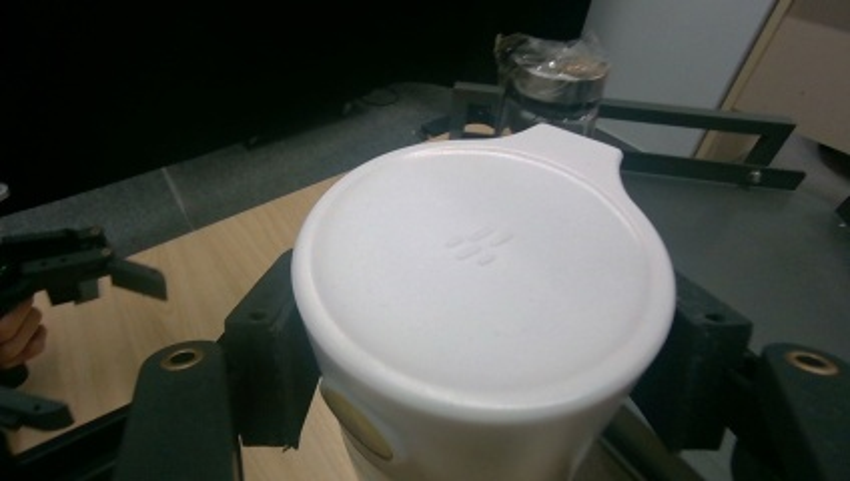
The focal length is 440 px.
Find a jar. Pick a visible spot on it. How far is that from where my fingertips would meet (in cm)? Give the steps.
Where the fingertips would meet: at (458, 266), depth ≈ 11.2 cm
Jar: at (482, 291), depth ≈ 7.2 cm
Ahead = object depth − fingertip depth = 7.2 − 11.2 = -4.0 cm
Right of the fingertips ≈ 0.1 cm
Down from the fingertips ≈ 0.2 cm
Total distance = √(ahead² + right² + down²) = √((-4.0)² + 0.1² + 0.2²) = 4.0 cm
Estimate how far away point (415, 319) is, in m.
0.068
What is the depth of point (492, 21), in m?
1.466
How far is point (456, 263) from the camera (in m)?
0.077
